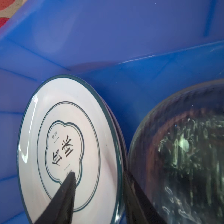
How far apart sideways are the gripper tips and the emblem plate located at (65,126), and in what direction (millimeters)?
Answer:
left by 40 mm
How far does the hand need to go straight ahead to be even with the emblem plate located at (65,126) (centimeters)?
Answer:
6.9 cm
